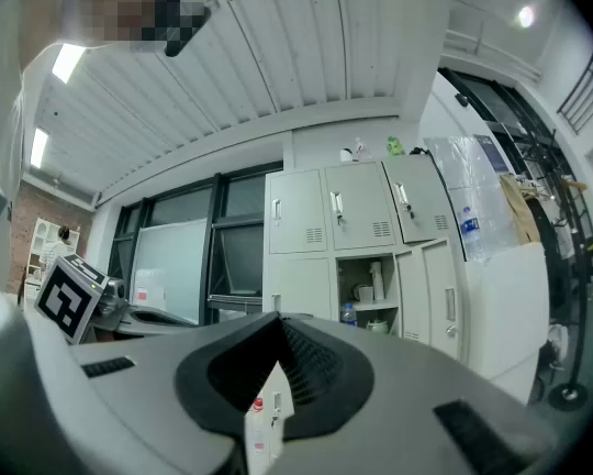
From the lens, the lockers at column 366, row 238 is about 0.675 m away.
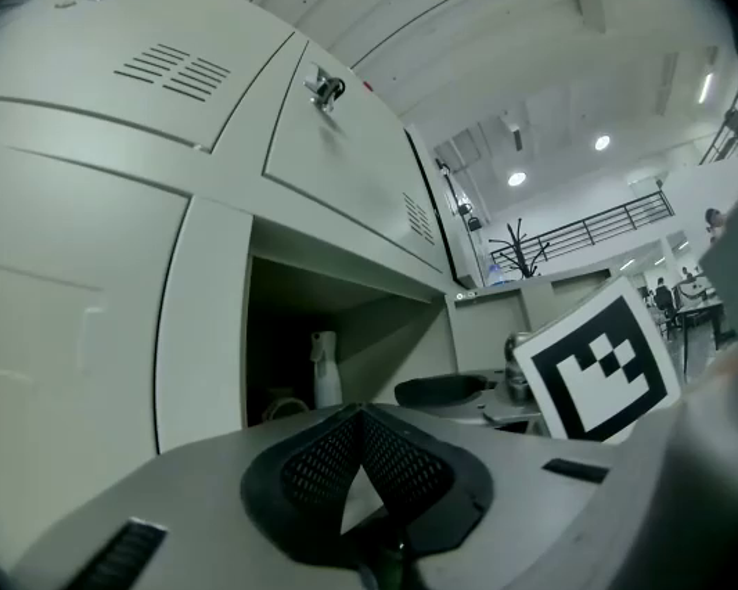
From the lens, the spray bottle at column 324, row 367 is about 0.366 m away.
